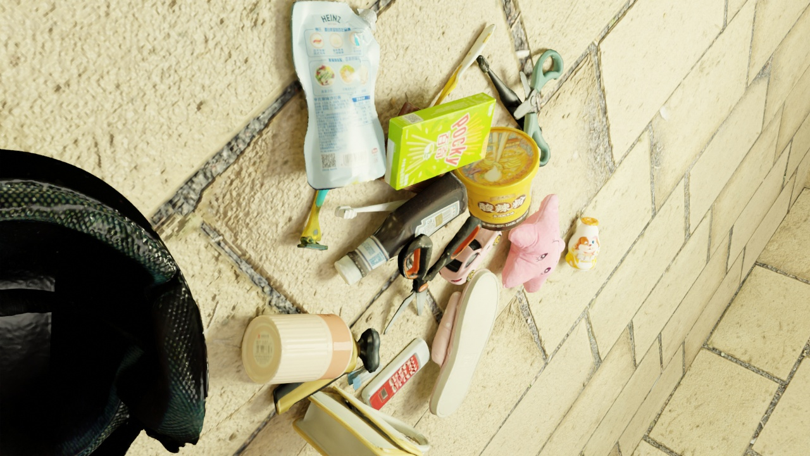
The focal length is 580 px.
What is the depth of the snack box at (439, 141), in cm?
71.3
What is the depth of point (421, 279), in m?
0.818
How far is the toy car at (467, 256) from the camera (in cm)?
90.5
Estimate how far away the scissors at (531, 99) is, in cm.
89.4
